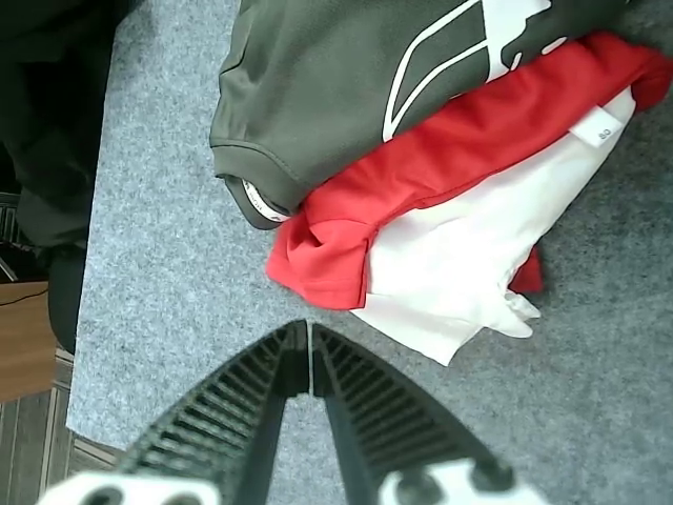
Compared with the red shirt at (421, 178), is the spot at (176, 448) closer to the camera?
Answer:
yes
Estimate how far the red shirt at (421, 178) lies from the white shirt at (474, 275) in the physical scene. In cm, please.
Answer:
5.4 centimeters
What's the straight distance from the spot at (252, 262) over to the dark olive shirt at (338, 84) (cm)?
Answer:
15.3 centimeters
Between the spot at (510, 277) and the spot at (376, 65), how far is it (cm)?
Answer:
11.9 centimeters
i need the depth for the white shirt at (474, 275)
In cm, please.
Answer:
23.4 centimeters
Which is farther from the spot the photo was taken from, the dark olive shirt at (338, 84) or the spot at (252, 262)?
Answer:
the spot at (252, 262)
